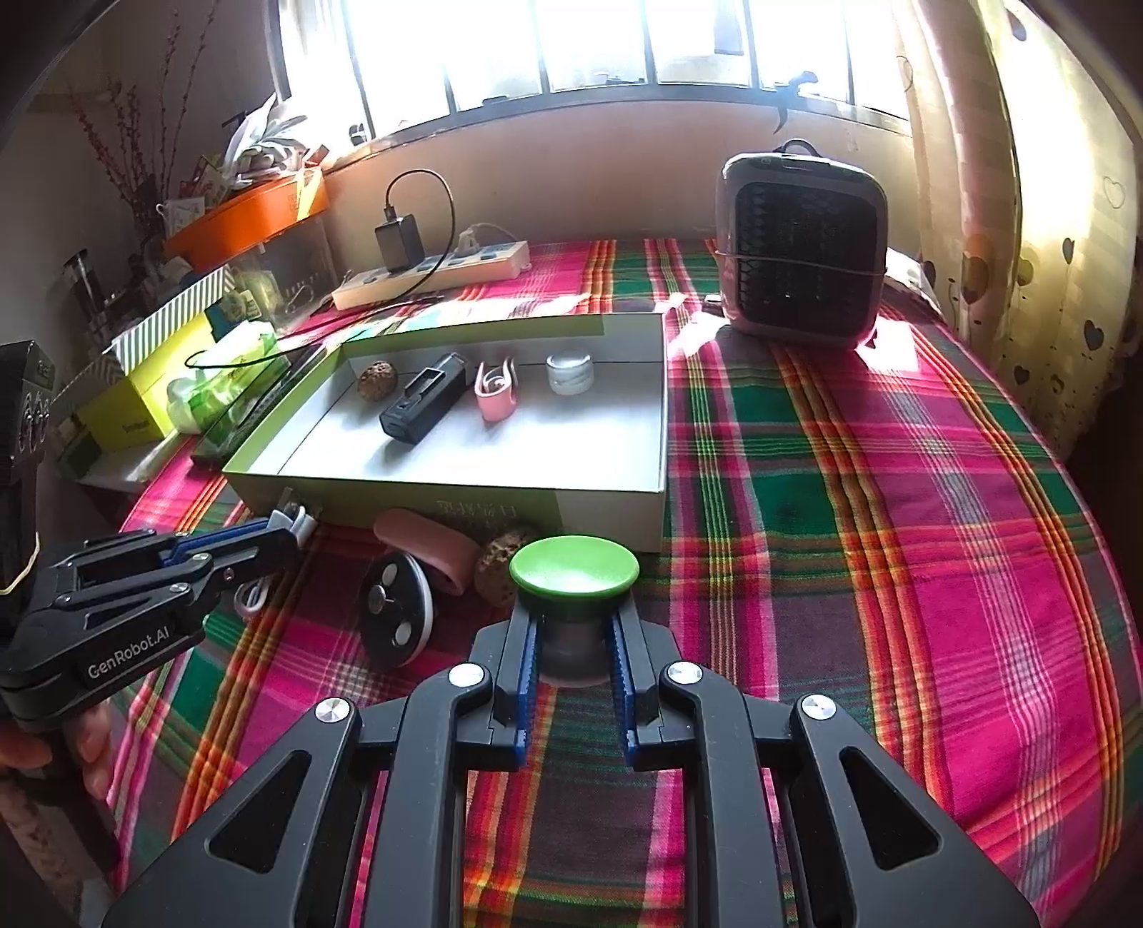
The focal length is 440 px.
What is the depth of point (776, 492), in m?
0.185
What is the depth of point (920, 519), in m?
0.158
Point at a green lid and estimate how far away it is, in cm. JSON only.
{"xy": [565, 565], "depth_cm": 10.8}
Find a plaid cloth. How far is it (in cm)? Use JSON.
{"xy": [879, 540], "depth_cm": 15.6}
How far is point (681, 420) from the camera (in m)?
0.230
